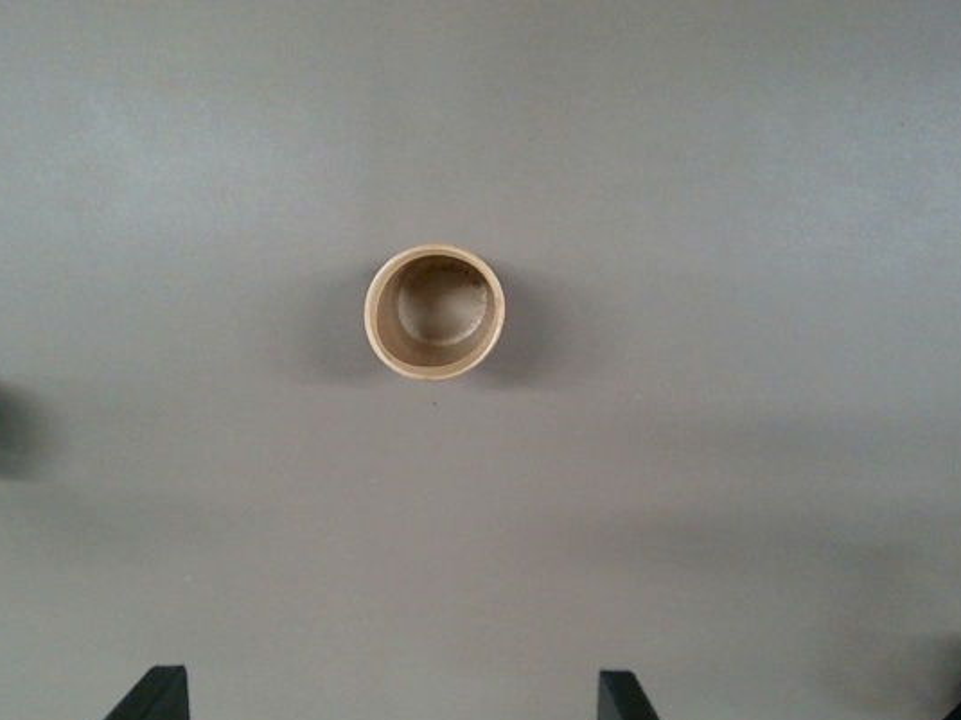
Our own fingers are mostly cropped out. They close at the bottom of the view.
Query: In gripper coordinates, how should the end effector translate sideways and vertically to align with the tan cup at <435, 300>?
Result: Shift 0.6 cm to the right and 11.7 cm up.
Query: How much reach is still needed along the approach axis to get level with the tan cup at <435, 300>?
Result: Estimated 37.4 cm.
